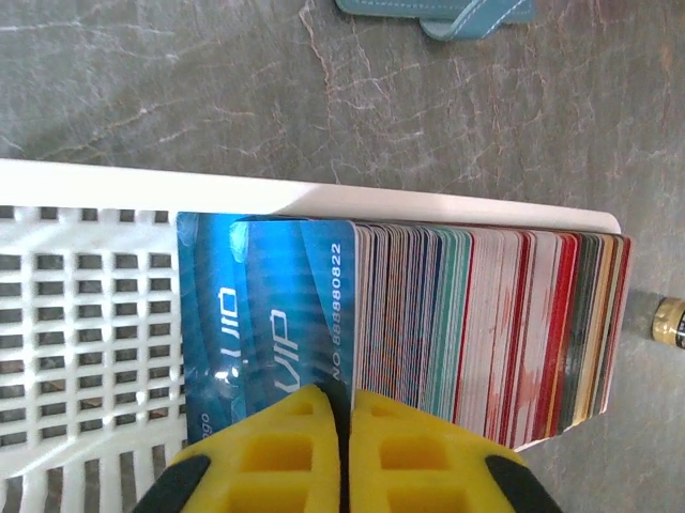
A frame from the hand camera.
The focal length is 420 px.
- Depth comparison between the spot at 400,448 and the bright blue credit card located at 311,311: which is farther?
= bright blue credit card located at 311,311
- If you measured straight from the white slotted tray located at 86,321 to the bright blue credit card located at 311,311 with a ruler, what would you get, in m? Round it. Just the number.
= 0.08
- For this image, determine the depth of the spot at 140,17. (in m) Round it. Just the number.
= 0.12
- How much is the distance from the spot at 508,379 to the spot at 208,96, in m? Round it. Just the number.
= 0.14
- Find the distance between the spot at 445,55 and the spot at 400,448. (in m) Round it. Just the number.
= 0.16
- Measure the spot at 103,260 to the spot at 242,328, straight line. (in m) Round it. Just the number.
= 0.05
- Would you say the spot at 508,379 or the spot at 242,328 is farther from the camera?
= spot at 508,379
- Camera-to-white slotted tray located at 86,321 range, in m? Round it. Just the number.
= 0.12
